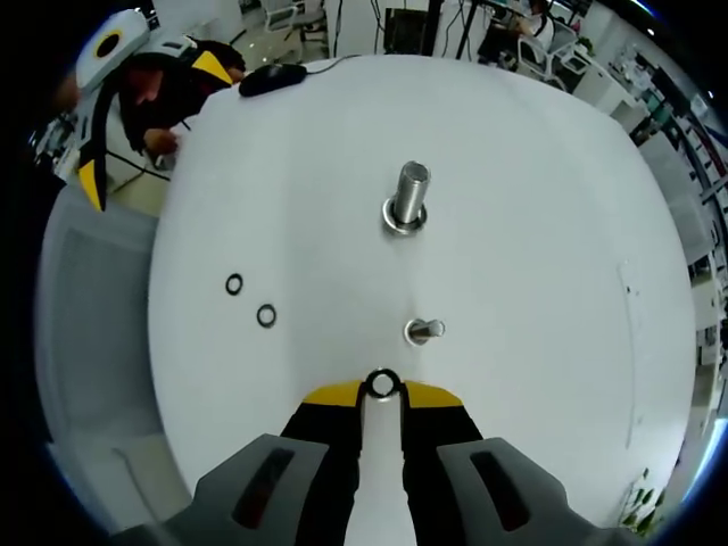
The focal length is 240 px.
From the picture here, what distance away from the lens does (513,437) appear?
14.9 centimetres

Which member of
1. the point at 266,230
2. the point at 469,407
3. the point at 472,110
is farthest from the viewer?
the point at 472,110

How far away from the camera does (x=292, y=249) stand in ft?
0.62

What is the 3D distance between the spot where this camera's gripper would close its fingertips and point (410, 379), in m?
0.05

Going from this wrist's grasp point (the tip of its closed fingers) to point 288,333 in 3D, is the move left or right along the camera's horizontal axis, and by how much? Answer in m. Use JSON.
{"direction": "left", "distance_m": 0.067}

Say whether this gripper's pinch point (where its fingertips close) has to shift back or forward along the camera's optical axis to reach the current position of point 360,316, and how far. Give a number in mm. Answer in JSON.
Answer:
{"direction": "forward", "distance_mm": 51}

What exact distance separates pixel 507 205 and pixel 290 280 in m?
0.21

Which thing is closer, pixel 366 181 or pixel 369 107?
pixel 366 181

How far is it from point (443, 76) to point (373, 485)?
0.51m

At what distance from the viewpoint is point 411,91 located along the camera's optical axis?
0.25 meters

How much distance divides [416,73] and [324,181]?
0.26 metres

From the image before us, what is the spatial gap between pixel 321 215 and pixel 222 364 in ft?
0.50

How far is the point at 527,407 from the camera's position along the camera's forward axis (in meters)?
0.15

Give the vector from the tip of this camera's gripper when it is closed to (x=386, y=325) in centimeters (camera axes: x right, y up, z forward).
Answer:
(0.6, 2.7, 4.9)

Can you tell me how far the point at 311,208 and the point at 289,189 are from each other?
1.30 inches

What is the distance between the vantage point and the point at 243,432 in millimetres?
148

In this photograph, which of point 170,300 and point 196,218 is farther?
point 196,218

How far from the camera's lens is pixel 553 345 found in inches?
6.70

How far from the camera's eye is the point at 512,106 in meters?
0.26

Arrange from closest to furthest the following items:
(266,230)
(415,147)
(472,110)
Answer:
1. (266,230)
2. (415,147)
3. (472,110)

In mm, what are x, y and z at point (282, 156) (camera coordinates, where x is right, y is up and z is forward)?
(-93, 127, 217)

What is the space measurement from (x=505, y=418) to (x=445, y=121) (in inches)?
12.46

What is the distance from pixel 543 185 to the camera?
0.22 m

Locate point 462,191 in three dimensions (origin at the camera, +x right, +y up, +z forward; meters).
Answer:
(0.085, 0.082, 0.208)

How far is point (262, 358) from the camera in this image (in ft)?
0.54

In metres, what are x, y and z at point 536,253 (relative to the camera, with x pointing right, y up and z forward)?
(0.158, 0.024, 0.193)

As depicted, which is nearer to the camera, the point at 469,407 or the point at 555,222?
the point at 469,407
